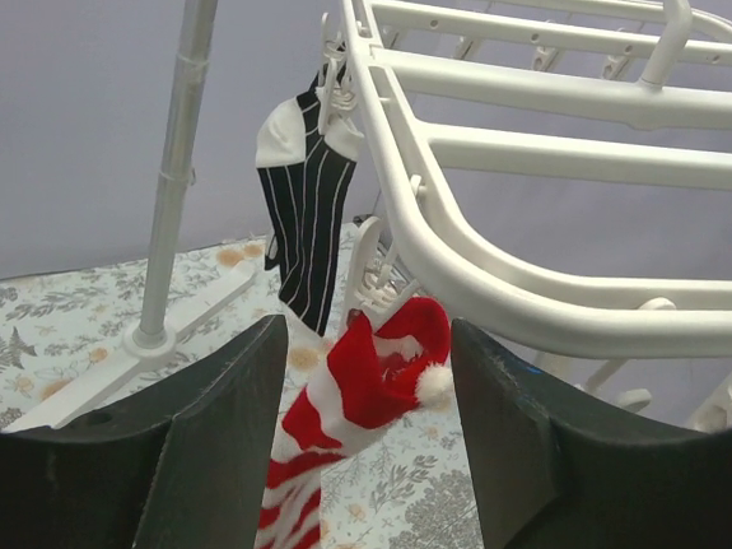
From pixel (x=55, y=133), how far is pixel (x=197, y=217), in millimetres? 216 mm
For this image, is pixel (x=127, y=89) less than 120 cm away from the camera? yes
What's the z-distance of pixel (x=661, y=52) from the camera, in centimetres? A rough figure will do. 26 cm
